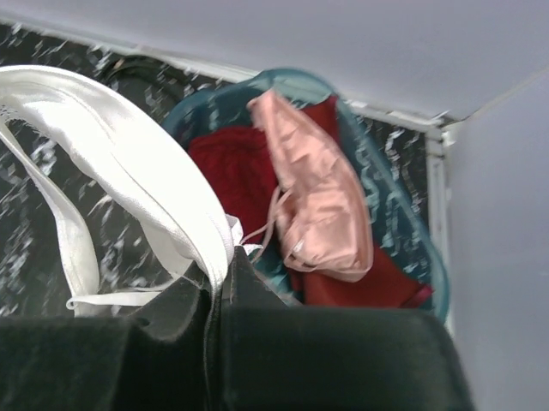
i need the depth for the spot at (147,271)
42.1 cm
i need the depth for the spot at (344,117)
47.8 cm
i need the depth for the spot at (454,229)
61.3 cm
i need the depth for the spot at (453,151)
65.1 cm
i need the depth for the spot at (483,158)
58.9 cm
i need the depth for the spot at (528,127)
52.6 cm
